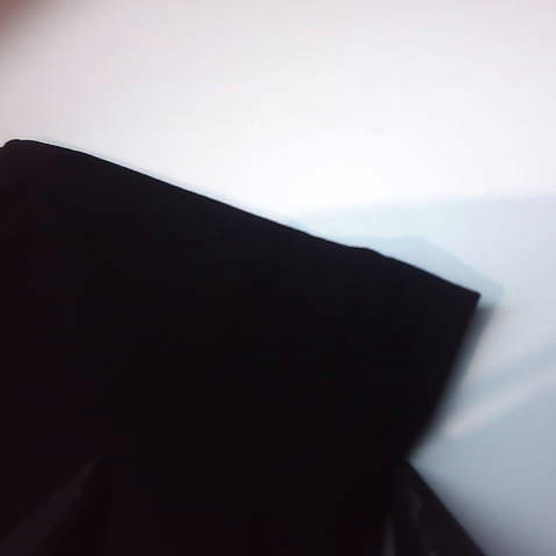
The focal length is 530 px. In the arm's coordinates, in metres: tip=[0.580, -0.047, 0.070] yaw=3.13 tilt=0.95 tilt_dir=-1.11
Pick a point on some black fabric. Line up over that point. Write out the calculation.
Black fabric: pixel (170, 371)
Going straight down, the gripper lands at: (314, 472)
Offset right in the picture ≈ -0.043 m
Offset up in the picture ≈ 0.022 m
Picture right, in the arm's axes = (cos(yaw), sin(yaw)) = (cos(3.13), sin(3.13)) = (-1.000, 0.012)
Picture up, in the arm's axes = (-sin(yaw), cos(yaw)) = (-0.012, -1.000)
Move = offset right · picture right + offset up · picture up = -0.043 · (-1.000, 0.012) + 0.022 · (-0.012, -1.000) = (0.043, -0.023) m
Goal = tip + move = (0.580, -0.047) + (0.043, -0.023) = (0.623, -0.070) m
Distance to move = √(0.043² + (-0.023)²) = 0.049 m
Already lined up (within 0.02 m)? 0.049 ≥ 0.02, so no
